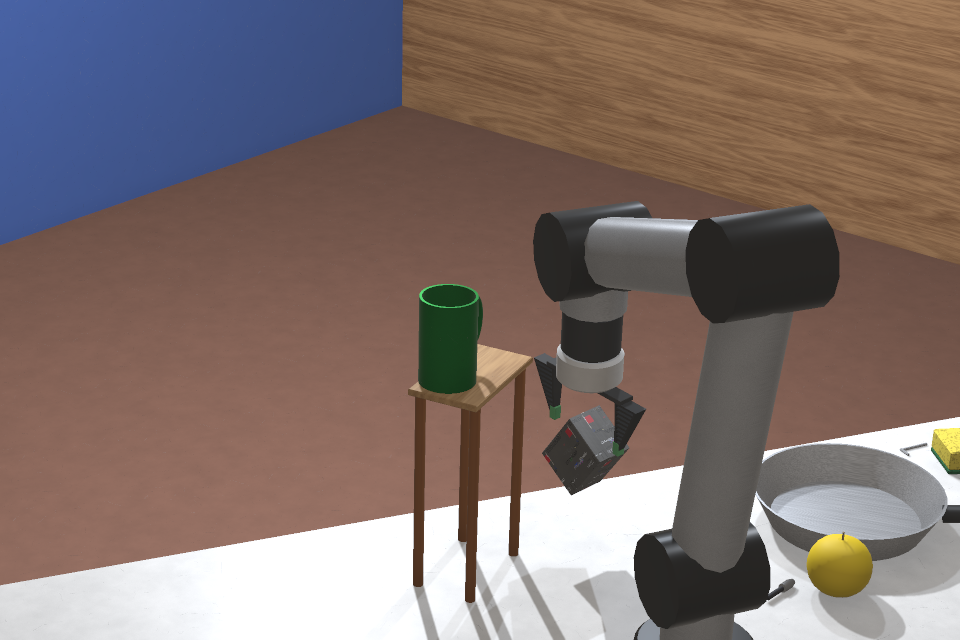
Along the camera's viewing axis, the spot at pixel [693, 630] is 6.6 ft out.
As far as I can tell, the box at [583, 450] is 7.3 ft from the camera.
In camera coordinates, the pan at [851, 497] has a depth of 7.9 ft.
Measured from the camera, the mug at [448, 338] is 6.7 ft away.
The camera sees the spot at pixel [353, 399] at a depth of 14.6 ft.
Between the spot at pixel [587, 64] and the spot at pixel [554, 222], the object deeper in the scene is the spot at pixel [587, 64].
Measured point to point, the mug at [448, 338] and the spot at pixel [659, 591] are 1.2 ft apart.
